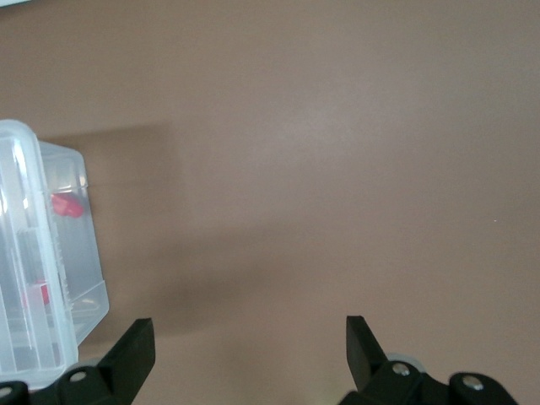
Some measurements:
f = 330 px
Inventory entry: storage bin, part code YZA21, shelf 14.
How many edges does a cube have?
A cube has twelve edges.
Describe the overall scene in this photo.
A see-through plastic container with something red or pink visible in it sits at the left edge of a plain brown surface. Two black gripper fingers reach in from the bottom of the view. Most of the surface is empty, with soft shadows beside the container.
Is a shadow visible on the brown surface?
Yes, there is a soft shadow on the surface.
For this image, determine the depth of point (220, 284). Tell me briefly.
64.4 centimeters or so.
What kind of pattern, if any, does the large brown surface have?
No pattern; it's plain
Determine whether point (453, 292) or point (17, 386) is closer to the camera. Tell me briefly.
Point (17, 386) is nearer.
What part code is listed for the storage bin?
The part code listed is YZA21.
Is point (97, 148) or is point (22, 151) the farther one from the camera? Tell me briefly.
My answer is point (97, 148).
